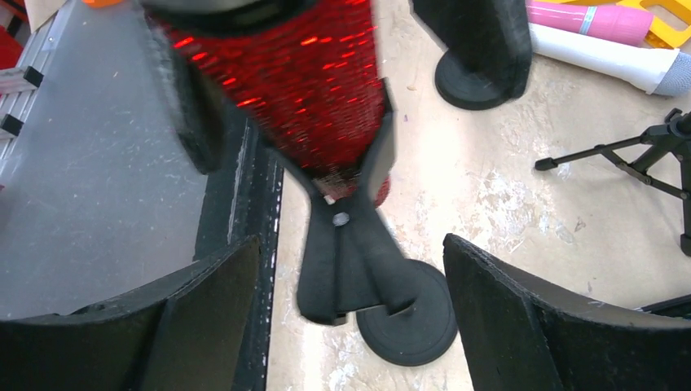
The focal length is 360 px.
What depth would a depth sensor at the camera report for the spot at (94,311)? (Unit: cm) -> 7.1
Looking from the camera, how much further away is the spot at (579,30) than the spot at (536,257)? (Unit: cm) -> 6.5
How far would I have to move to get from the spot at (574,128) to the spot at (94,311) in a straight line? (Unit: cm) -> 48.5
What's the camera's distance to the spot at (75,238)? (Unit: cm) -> 50.6
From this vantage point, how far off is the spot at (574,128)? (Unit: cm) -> 42.0
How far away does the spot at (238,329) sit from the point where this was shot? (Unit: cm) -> 12.4
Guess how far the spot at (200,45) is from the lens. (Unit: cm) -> 6.8
